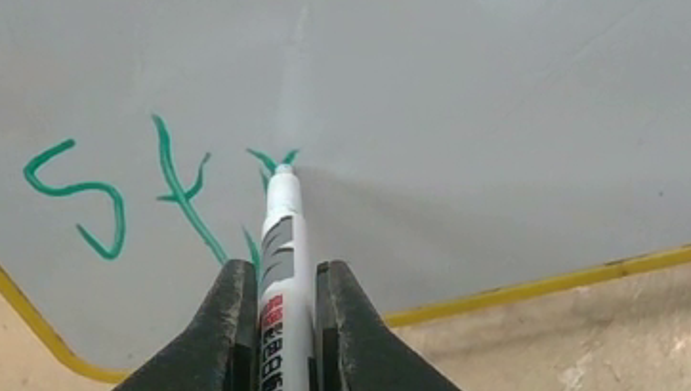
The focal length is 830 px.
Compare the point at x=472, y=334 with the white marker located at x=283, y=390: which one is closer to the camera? the white marker located at x=283, y=390
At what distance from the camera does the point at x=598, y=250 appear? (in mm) 229 millimeters
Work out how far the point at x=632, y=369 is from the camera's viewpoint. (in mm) 242 millimeters
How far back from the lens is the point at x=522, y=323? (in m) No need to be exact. 0.26 meters
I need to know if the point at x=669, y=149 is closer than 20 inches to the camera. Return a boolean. true
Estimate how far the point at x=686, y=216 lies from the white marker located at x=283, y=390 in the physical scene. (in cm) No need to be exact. 15 centimeters
